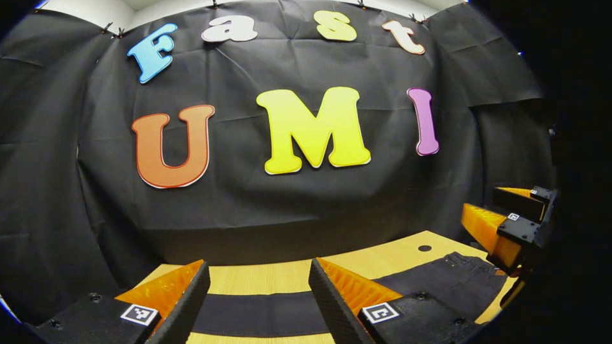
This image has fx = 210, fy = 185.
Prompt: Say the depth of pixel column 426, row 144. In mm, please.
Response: 839 mm

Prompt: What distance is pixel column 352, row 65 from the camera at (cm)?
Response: 79.4 cm

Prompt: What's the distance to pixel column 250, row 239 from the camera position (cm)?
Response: 64.3 cm

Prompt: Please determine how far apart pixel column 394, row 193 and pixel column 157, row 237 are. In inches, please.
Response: 36.5 in

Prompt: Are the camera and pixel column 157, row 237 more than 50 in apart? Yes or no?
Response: no

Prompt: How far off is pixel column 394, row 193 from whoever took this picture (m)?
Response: 0.773 m

